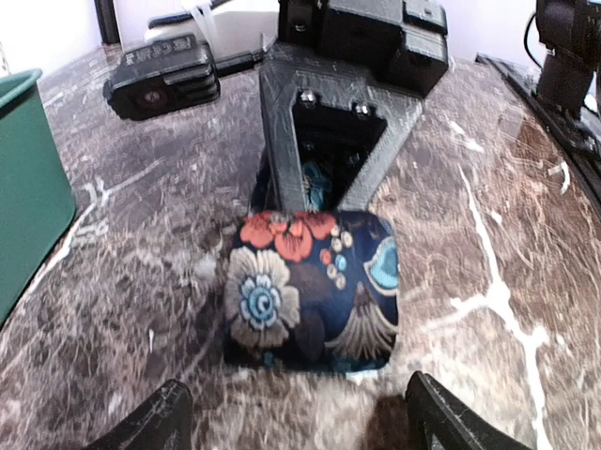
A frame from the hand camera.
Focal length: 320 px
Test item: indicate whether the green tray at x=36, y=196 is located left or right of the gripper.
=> left
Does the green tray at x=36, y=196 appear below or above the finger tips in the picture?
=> above
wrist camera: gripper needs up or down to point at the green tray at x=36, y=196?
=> up
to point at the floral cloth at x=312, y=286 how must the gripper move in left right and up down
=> right 0.002 meters / up 0.044 meters
